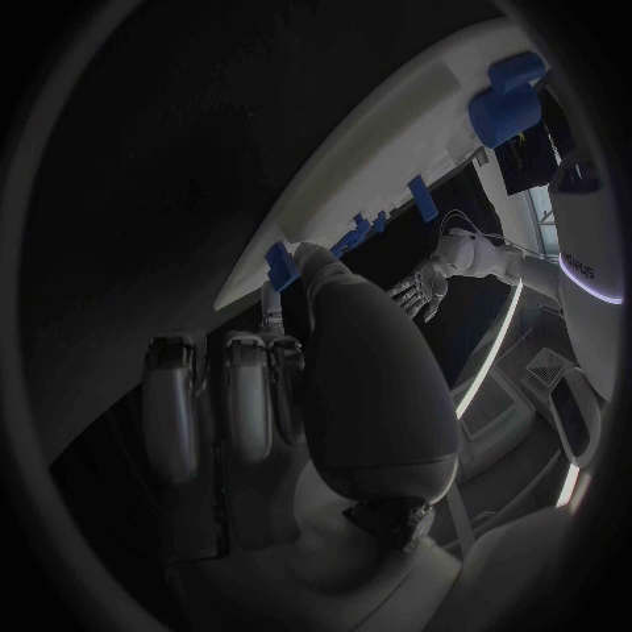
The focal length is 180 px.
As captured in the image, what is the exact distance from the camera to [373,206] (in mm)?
146

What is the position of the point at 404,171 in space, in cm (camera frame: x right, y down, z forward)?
(6.6, -8.2, 10.0)

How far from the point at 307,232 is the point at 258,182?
37 millimetres

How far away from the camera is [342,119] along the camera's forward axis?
59 mm

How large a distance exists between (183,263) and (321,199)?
7.5 centimetres

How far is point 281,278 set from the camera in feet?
0.416

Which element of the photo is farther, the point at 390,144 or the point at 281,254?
the point at 281,254

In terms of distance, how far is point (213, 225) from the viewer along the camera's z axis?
0.235ft

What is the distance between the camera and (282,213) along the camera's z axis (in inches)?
3.53

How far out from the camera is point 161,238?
53mm

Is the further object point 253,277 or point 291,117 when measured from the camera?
point 253,277

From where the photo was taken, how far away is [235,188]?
0.062 metres

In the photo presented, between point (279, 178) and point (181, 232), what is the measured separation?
49 mm

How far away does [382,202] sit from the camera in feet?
0.513

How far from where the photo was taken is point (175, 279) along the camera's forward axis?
0.082m

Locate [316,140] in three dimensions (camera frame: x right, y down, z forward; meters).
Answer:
(0.002, -0.062, 0.064)

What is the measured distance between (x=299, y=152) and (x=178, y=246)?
0.064 metres

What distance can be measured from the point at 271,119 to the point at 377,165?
0.165 feet

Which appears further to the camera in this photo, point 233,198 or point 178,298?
point 178,298

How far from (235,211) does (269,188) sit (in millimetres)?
19

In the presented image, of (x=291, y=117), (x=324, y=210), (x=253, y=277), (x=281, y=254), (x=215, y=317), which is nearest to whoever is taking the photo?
(x=291, y=117)

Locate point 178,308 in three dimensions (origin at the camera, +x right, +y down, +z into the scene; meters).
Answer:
(-0.101, -0.004, 0.112)

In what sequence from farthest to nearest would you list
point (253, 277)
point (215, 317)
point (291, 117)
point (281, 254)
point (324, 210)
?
point (215, 317)
point (253, 277)
point (281, 254)
point (324, 210)
point (291, 117)
